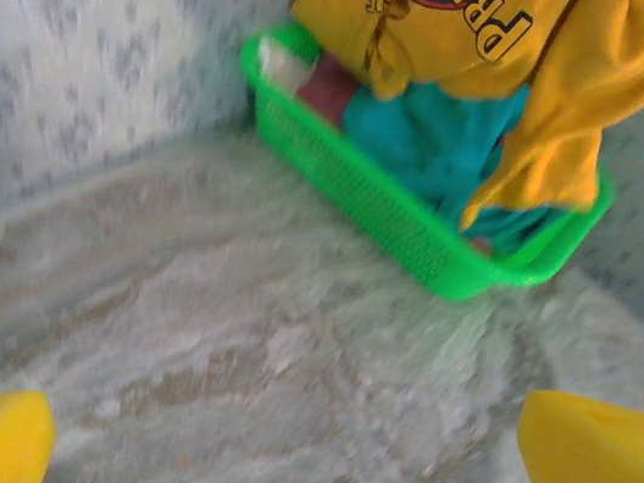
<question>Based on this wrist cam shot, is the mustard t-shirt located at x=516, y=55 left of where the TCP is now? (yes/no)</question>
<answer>No.</answer>
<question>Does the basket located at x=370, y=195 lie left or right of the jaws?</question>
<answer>I'd say right.</answer>
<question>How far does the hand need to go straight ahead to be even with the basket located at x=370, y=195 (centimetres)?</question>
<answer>Approx. 34.9 cm.</answer>
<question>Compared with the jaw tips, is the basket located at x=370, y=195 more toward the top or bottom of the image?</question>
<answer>The basket located at x=370, y=195 is nearer the top of the image than the jaw tips.</answer>
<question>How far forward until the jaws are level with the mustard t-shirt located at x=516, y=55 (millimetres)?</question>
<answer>242 mm forward.</answer>
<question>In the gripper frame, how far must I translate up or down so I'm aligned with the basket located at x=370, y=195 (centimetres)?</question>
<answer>The gripper's vertical error to the basket located at x=370, y=195, expressed in its own frame, is 8.3 cm down.</answer>
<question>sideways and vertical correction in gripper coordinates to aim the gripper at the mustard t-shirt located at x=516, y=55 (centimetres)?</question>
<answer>It's 14.2 cm right and 4.8 cm up in the gripper's frame.</answer>
